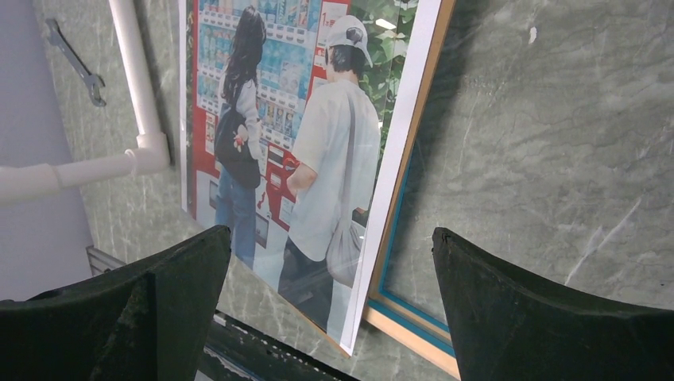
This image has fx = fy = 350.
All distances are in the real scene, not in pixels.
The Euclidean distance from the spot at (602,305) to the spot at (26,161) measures 90.4 centimetres.
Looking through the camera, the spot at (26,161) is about 66.8 centimetres away.
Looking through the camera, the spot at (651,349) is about 4.7 centimetres away.
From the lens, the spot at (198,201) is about 41.1 centimetres away.
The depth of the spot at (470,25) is 19.9 centimetres.
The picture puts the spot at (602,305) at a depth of 6.8 centimetres.
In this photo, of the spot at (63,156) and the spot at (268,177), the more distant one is the spot at (63,156).
